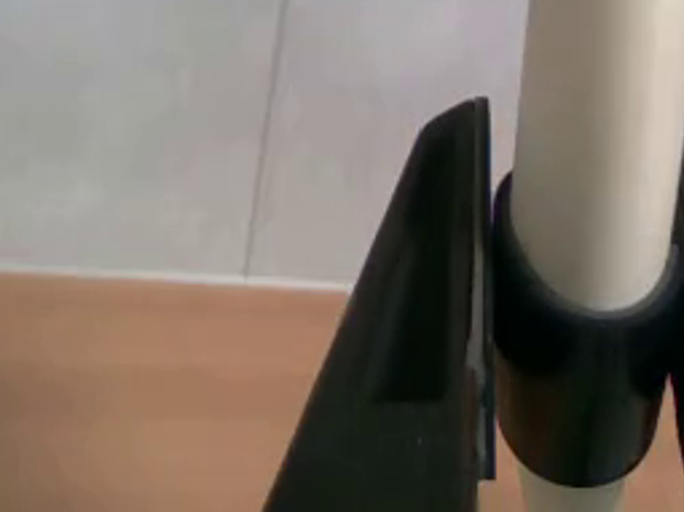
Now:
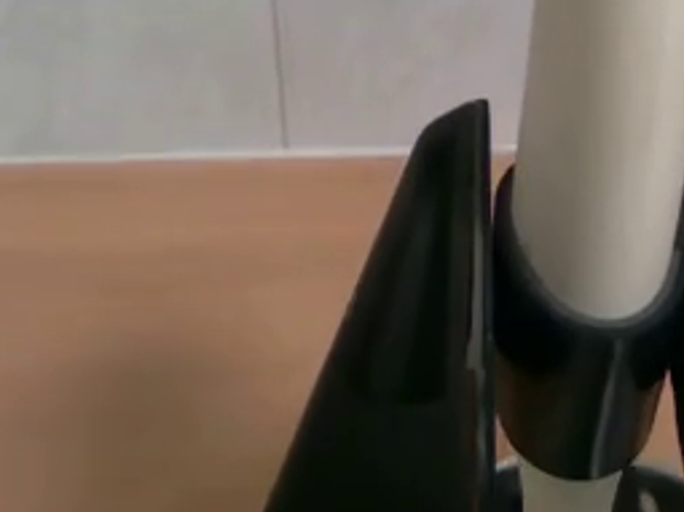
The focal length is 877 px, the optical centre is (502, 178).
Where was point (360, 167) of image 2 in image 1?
[319, 300]
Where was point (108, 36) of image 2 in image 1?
[100, 162]
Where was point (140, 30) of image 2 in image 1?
[132, 160]
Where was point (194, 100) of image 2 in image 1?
[168, 225]
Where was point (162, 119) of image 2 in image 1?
[133, 239]
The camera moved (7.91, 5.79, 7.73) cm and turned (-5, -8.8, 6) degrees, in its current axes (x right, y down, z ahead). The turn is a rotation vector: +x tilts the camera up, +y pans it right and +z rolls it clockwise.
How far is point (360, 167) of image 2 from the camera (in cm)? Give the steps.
In image 1: (319, 300)
Lens distortion: small
With the camera's turn undone = (319, 300) rotated by (5, 8.8, -6) degrees = (466, 232)
Shift in x = 466 − 360 = 106 px
Pixels from centre = 466 − 502 = -36 px
Depth = (focal length × move right − pixels from centre × move ahead) ÷ shift = (877 × 7.91 − (-36) × 7.73) ÷ 106 = (6937.07 − (-278.28)) ÷ 106 = 7215.35 ÷ 106 = 68.1 cm
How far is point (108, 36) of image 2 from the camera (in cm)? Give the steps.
In image 1: (100, 162)
Lens distortion: small
With the camera's turn undone = (100, 162) rotated by (5, 8.8, -6) degrees = (249, 121)
Shift in x = 249 − 108 = 141 px
Pixels from centre = 249 − 502 = -253 px
Depth = (focal length × move right − pixels from centre × move ahead) ÷ shift = (877 × 7.91 − (-253) × 7.73) ÷ 141 = (6937.07 − (-1955.69)) ÷ 141 = 8892.76 ÷ 141 = 63.1 cm
